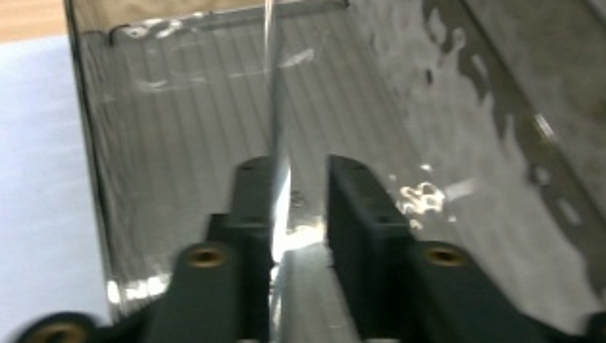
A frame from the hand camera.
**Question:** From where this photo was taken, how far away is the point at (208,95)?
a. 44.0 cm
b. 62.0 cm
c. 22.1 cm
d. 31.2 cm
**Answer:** c. 22.1 cm

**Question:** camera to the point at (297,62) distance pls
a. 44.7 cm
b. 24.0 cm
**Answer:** b. 24.0 cm

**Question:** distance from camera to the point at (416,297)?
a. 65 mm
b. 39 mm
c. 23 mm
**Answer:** a. 65 mm

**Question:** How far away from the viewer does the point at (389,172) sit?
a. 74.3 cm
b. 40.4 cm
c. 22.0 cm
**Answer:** c. 22.0 cm

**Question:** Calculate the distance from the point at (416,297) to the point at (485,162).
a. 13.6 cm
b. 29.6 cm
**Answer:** a. 13.6 cm

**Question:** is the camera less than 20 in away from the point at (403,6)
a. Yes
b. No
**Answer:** a. Yes

